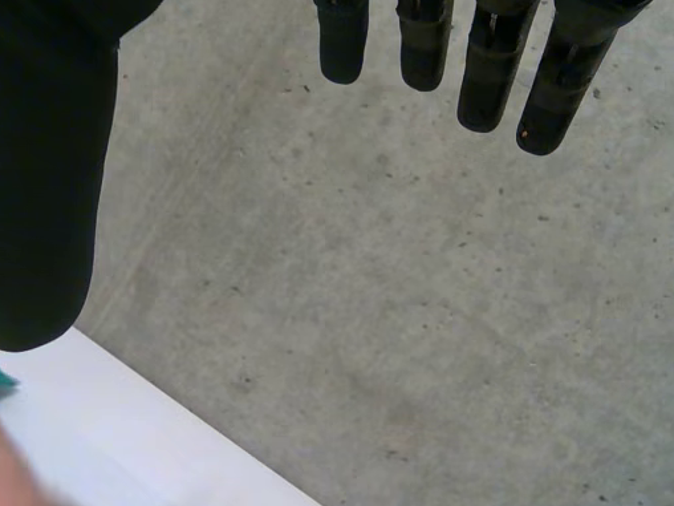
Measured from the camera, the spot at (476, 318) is 63 cm away.
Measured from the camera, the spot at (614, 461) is 61 cm away.
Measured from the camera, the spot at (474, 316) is 63 cm away.
